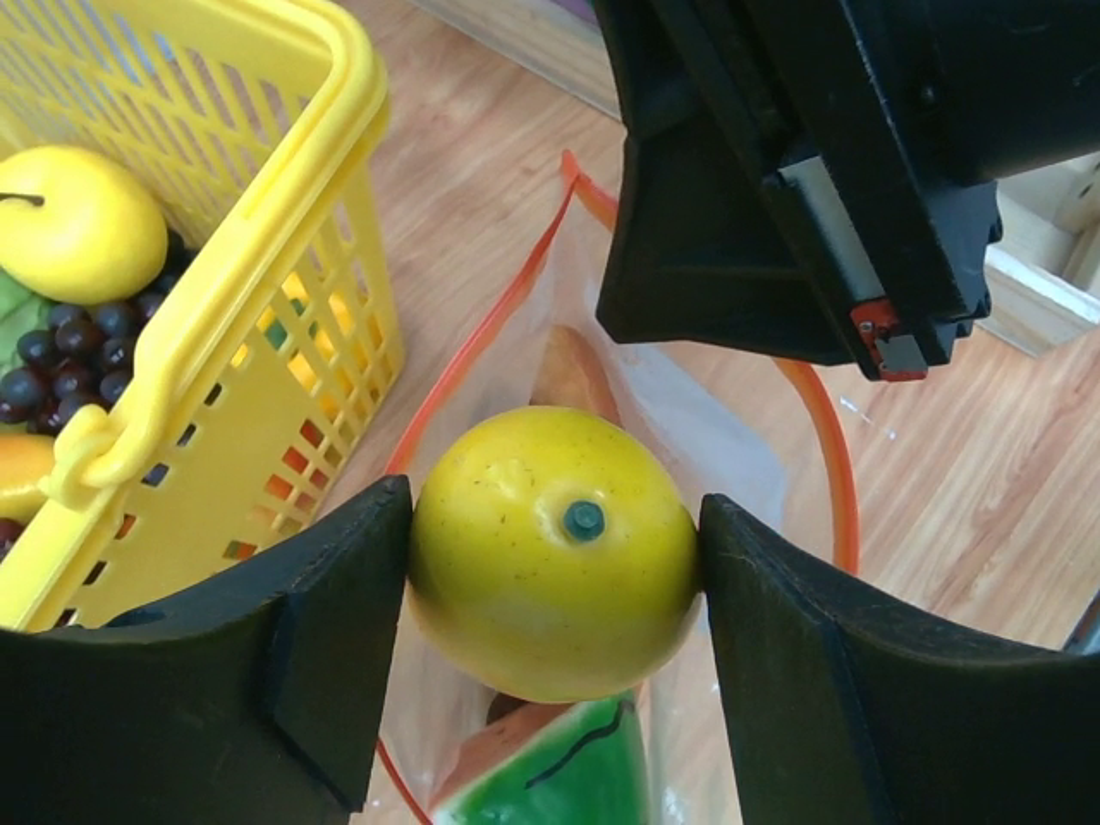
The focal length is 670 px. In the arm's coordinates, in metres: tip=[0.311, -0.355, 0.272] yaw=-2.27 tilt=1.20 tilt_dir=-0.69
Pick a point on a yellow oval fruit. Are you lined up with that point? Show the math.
Yellow oval fruit: pixel (554, 550)
Where the gripper would land if lowered straight down: (557, 502)
Gap right in the picture ~ 0.001 m
Gap up in the picture ~ -0.014 m
Picture right, in the arm's axes = (cos(yaw), sin(yaw)) = (cos(-2.27), sin(-2.27)) = (-0.644, -0.765)
Picture up, in the arm's axes = (-sin(yaw), cos(yaw)) = (0.765, -0.644)
Move = gap right * picture right + gap up * picture up = 0.001 * (-0.644, -0.765) + (-0.014) * (0.765, -0.644) = (-0.011, 0.008) m
New position = tip + move = (0.311, -0.355) + (-0.011, 0.008) = (0.300, -0.347) m
Length of the move = sqrt((-0.011)**2 + 0.008**2) = 0.014 m
Lined up (within 0.02 m)? 0.014 < 0.02, so yes
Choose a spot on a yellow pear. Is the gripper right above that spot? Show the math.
Yellow pear: pixel (78, 226)
Where the gripper would land if lowered straight down: (557, 502)
Gap right in the picture ~ -0.247 m
Gap up in the picture ~ 0.160 m
Picture right, in the arm's axes = (cos(yaw), sin(yaw)) = (cos(-2.27), sin(-2.27)) = (-0.644, -0.765)
Picture up, in the arm's axes = (-sin(yaw), cos(yaw)) = (0.765, -0.644)
Move = gap right * picture right + gap up * picture up = -0.247 * (-0.644, -0.765) + 0.160 * (0.765, -0.644) = (0.281, 0.086) m
New position = tip + move = (0.311, -0.355) + (0.281, 0.086) = (0.592, -0.269) m
Length of the move = sqrt(0.281**2 + 0.086**2) = 0.294 m
Lined up (within 0.02 m)? 0.294 >= 0.02, so no
